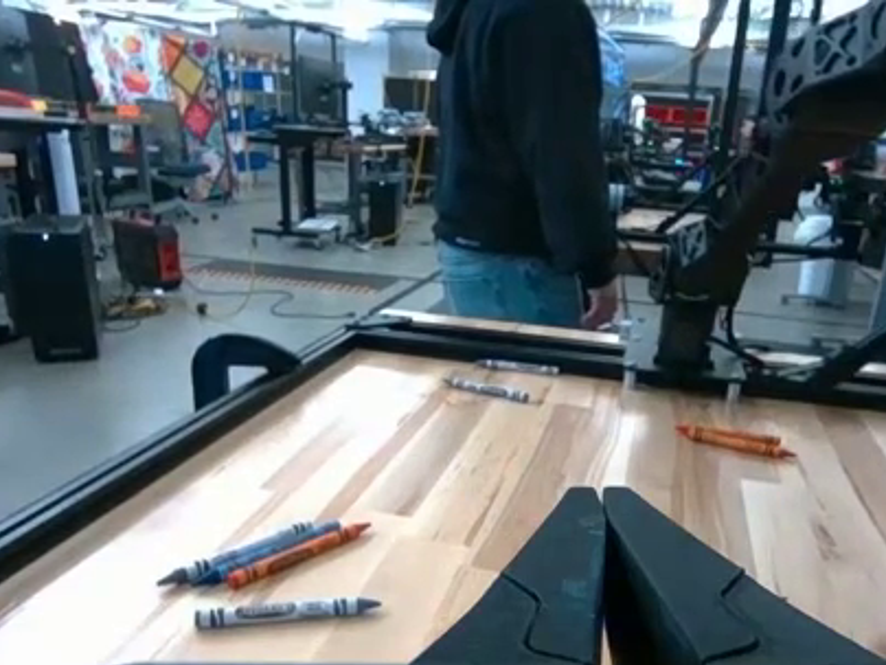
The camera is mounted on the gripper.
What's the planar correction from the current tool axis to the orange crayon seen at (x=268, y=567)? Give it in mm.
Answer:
166 mm left, then 172 mm down
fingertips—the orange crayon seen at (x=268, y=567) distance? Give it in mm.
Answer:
347 mm
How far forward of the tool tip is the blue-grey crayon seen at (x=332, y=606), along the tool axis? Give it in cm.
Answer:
21.8 cm
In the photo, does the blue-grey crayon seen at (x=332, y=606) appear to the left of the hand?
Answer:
yes
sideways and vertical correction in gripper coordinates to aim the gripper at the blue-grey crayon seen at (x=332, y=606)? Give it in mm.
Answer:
121 mm left, then 175 mm down
